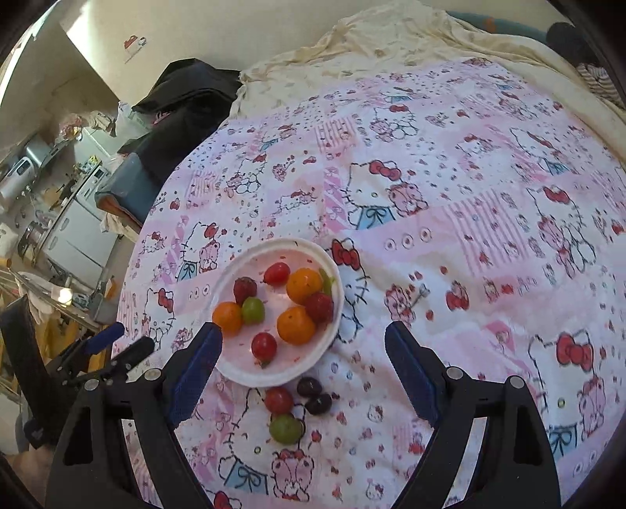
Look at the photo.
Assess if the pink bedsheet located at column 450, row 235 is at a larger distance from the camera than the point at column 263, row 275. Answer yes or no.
No
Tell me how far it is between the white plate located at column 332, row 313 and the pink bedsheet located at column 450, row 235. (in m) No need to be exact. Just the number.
0.16
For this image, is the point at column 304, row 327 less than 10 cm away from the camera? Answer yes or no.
No
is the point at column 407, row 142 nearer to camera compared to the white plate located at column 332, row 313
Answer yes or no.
No
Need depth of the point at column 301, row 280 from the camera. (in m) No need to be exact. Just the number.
0.27
